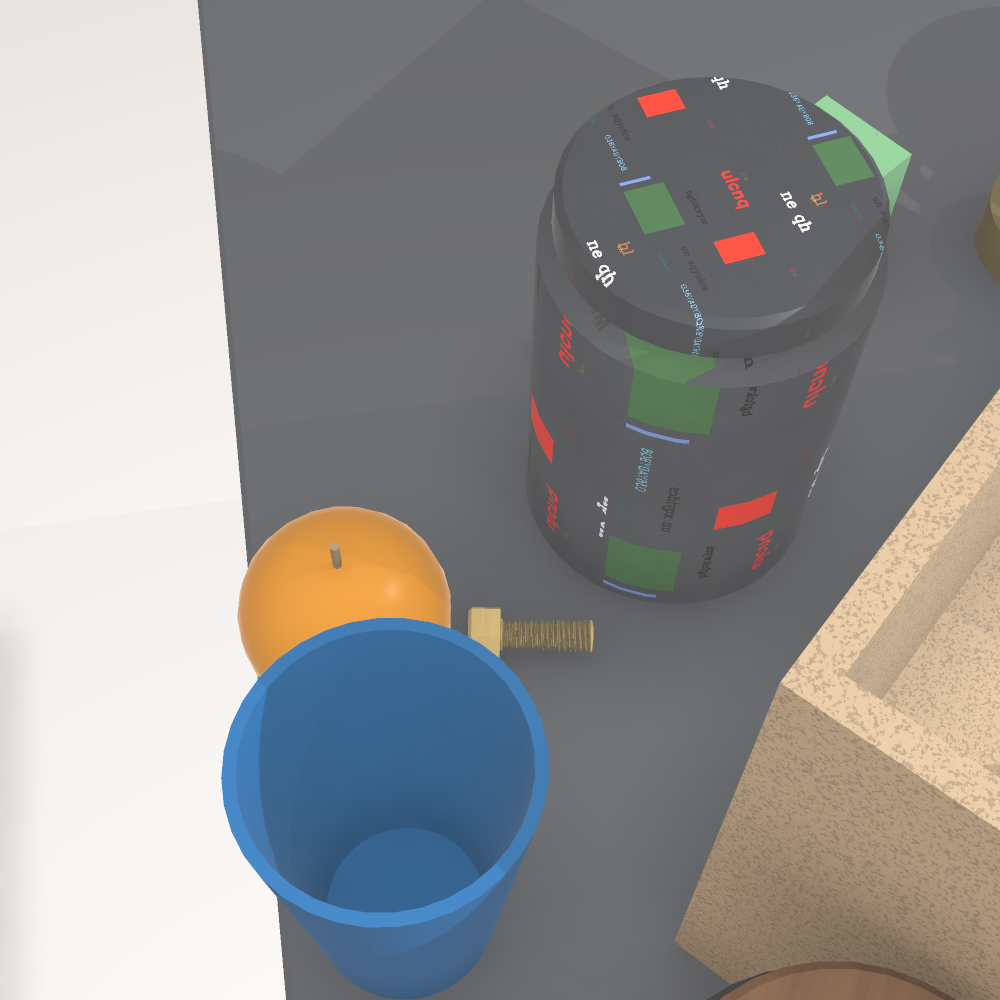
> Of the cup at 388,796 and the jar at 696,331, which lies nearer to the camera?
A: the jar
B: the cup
A: the jar
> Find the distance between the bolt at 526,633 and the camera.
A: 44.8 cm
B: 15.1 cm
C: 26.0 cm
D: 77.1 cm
A: 44.8 cm
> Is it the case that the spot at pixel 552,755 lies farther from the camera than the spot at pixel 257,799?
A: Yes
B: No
A: Yes
